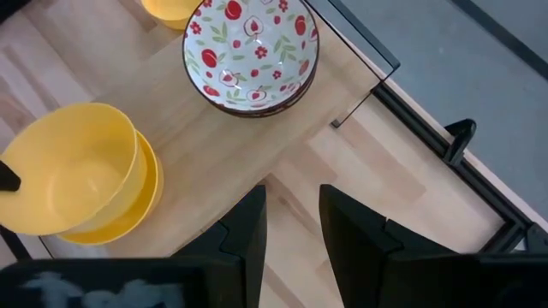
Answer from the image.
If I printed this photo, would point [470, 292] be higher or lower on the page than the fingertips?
In the photo, point [470, 292] appears lower than the fingertips.

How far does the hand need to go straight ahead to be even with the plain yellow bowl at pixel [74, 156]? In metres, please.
The gripper's remaining advance to be level with the plain yellow bowl at pixel [74, 156] is 0.159 m.

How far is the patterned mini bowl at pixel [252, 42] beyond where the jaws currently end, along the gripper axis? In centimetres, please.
Along the gripper's pointing direction, the patterned mini bowl at pixel [252, 42] lies ahead of the fingertips by 21.2 cm.

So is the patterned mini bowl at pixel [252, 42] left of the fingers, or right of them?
Compared with the jaws, the patterned mini bowl at pixel [252, 42] is off to the left.

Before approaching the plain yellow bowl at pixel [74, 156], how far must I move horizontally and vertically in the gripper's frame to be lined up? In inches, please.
The alignment correction needed for the plain yellow bowl at pixel [74, 156] in the gripper's own frame is 8.1 in left and 1.7 in down.

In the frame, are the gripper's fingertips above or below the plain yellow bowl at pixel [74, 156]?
In the frame, the gripper's fingertips are below the plain yellow bowl at pixel [74, 156].

